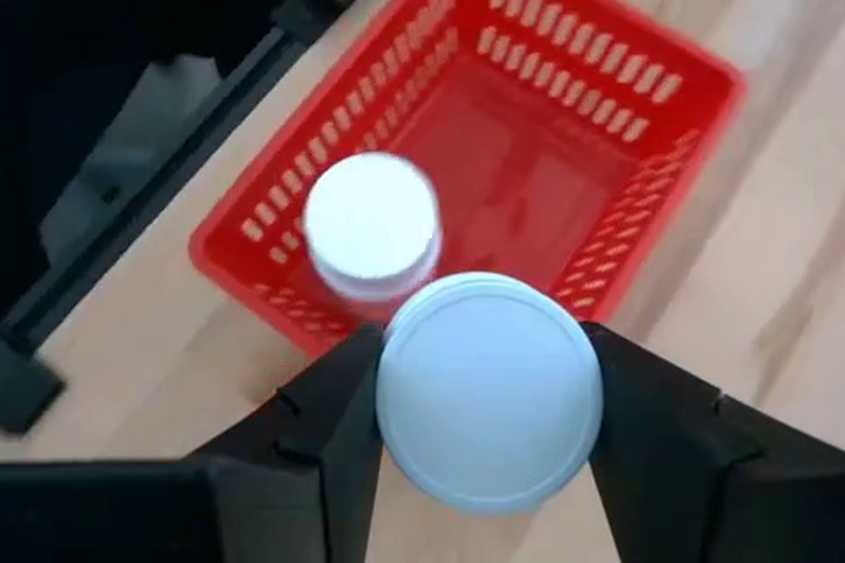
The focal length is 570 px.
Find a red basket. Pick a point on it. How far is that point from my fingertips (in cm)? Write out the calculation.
Where the fingertips would meet: at (474, 345), depth ~ 10.9 cm
Red basket: at (510, 78), depth ~ 24.2 cm
Forward = object depth - fingertip depth = 24.2 - 10.9 = 13.3 cm
Right of the fingertips ~ 2.8 cm
Down from the fingertips ~ -9.1 cm
Distance = sqrt(forward**2 + right**2 + down**2) = sqrt(13.3**2 + 2.8**2 + (-9.1)**2) = 16.4 cm
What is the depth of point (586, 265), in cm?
20.8
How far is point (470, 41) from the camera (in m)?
0.235
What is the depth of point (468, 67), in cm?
24.6
